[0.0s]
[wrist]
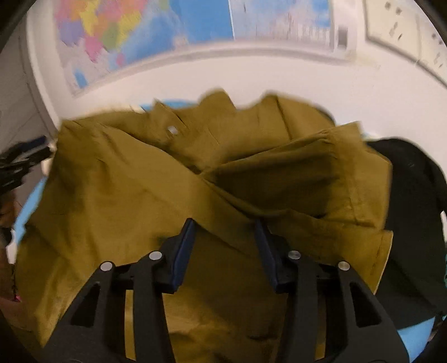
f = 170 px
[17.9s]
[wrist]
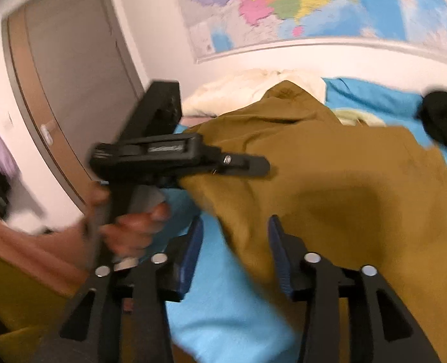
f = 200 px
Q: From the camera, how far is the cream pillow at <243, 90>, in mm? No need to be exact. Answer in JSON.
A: {"answer_mm": 399}
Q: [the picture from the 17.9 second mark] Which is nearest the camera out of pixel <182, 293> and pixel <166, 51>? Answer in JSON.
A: {"answer": "pixel <182, 293>"}
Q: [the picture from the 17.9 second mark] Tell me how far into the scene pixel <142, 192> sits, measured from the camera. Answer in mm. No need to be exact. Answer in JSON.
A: {"answer_mm": 173}
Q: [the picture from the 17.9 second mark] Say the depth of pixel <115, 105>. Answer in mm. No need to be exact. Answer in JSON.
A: {"answer_mm": 1188}
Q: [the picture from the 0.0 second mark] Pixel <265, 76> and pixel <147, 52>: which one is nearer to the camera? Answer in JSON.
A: {"answer": "pixel <265, 76>"}
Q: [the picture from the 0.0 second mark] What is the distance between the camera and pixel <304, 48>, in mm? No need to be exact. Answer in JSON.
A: {"answer_mm": 144}
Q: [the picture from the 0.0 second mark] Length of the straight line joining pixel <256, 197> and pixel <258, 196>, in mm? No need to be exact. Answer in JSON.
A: {"answer_mm": 1}
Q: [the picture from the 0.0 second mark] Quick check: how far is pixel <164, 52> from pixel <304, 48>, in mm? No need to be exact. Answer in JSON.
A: {"answer_mm": 218}
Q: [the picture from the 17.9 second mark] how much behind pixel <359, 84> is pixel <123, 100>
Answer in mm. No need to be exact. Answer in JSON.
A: {"answer_mm": 872}
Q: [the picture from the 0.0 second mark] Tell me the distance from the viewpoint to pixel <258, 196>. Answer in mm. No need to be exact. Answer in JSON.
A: {"answer_mm": 136}
